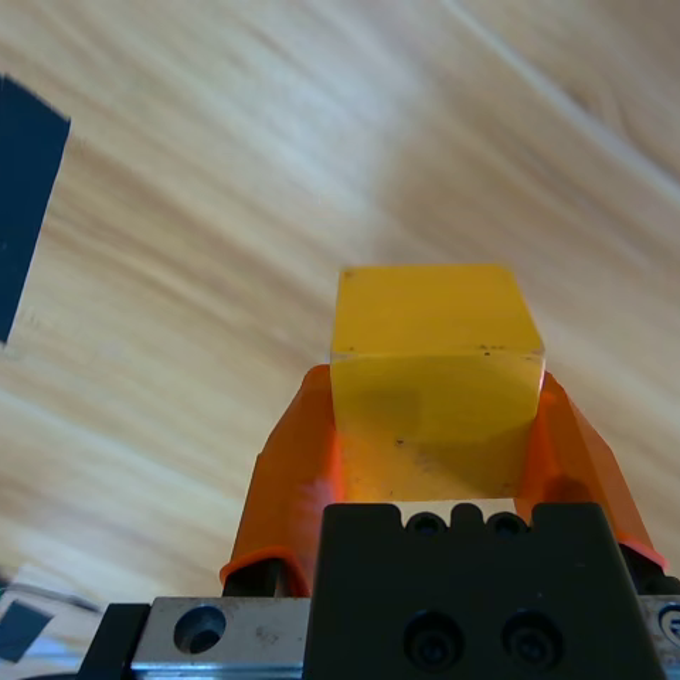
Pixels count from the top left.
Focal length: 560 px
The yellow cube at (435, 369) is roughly 4.3 centimeters across.
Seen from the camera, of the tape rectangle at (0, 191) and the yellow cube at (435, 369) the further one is the tape rectangle.
